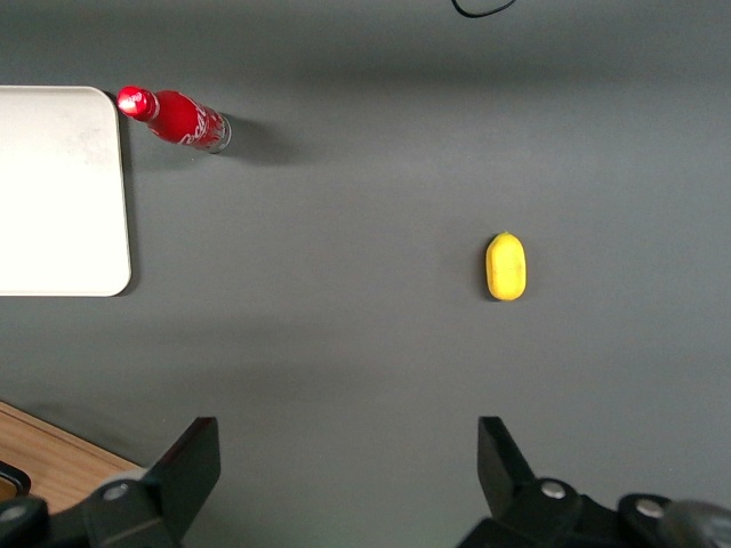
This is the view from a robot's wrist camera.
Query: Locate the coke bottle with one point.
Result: (174, 118)
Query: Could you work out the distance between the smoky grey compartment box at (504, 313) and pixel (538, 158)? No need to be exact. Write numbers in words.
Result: No smoky grey compartment box visible.
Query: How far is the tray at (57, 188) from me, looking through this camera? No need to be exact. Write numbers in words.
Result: Fifty-seven centimetres.
